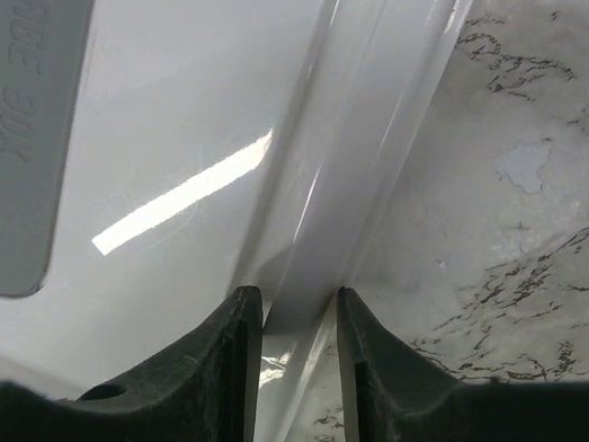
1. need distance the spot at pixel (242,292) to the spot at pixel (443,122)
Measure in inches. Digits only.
2.9
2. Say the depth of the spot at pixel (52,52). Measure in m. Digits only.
0.151
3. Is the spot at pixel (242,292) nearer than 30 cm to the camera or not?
yes
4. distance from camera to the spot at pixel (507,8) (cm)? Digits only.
12.8
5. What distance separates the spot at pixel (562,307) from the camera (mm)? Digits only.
146
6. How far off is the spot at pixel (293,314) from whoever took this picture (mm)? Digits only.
163
